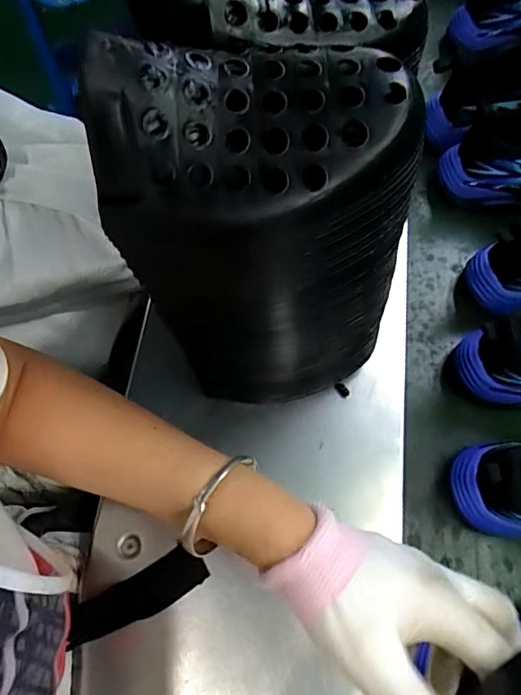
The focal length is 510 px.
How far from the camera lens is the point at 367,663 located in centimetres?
22.8

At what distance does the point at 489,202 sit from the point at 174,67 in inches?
16.97

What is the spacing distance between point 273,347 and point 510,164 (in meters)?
0.327

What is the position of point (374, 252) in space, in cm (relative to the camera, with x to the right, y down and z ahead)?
(6.1, -5.1, 27.5)

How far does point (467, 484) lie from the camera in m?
0.405

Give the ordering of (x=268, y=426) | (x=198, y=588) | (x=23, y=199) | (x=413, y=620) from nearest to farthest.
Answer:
(x=413, y=620)
(x=198, y=588)
(x=268, y=426)
(x=23, y=199)

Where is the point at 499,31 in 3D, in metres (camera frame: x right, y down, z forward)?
(0.285, -0.378, 0.623)

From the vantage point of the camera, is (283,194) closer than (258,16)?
Yes

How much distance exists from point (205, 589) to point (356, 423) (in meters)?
0.177

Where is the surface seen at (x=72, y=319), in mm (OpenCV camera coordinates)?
(-204, -30, 546)

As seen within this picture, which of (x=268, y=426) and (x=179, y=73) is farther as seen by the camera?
(x=268, y=426)

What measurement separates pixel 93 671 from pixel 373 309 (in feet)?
1.070

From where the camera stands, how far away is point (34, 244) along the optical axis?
49.0 centimetres

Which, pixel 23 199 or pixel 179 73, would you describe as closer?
pixel 179 73

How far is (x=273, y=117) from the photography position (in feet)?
0.708

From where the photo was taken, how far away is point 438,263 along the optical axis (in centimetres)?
52.1

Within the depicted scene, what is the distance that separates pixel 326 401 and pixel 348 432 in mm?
32

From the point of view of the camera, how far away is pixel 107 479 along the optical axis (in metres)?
0.305

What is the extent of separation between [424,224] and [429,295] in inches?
3.93

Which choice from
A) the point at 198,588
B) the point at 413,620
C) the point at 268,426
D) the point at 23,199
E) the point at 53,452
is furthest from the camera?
the point at 23,199

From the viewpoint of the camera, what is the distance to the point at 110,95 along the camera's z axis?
7.91 inches

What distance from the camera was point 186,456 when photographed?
11.19 inches

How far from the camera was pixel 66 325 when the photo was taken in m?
0.548
